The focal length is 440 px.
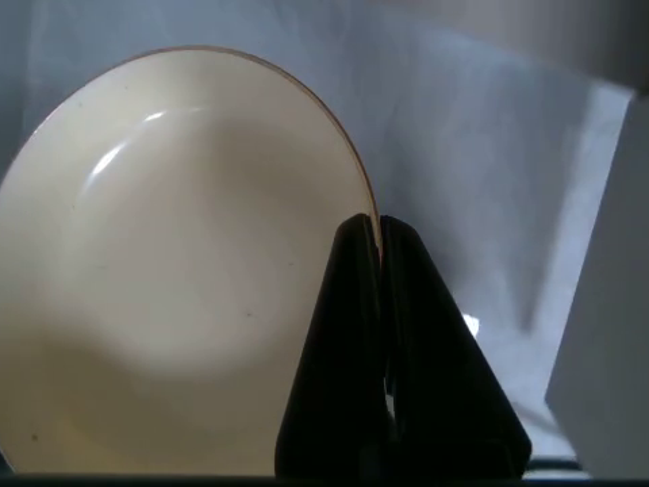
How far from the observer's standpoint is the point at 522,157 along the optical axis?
655 millimetres

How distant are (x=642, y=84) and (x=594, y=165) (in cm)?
15.9

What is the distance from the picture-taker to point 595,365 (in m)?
0.474

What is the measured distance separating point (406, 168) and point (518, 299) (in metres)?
0.281

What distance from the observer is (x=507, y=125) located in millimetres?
649

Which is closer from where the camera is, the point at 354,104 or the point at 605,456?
the point at 605,456

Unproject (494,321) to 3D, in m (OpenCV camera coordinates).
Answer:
(0.281, 0.129, 0.721)

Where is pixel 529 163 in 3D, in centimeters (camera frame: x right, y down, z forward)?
(30.9, -12.2, 65.5)

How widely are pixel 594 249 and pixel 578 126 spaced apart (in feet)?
0.700

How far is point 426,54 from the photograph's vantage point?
0.644m

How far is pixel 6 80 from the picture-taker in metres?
0.689

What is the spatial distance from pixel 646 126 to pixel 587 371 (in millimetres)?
281

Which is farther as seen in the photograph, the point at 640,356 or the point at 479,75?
the point at 479,75

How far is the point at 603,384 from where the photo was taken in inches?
17.71

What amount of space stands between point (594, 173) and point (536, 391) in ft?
1.221

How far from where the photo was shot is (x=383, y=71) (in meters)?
0.657

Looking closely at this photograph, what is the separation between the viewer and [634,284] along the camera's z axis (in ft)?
1.413

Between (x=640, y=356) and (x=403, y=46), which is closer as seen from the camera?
(x=640, y=356)

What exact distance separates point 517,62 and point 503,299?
1.193 feet

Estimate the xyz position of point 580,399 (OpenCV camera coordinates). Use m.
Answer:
(0.290, 0.177, 0.488)

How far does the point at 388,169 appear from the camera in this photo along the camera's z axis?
0.688 m
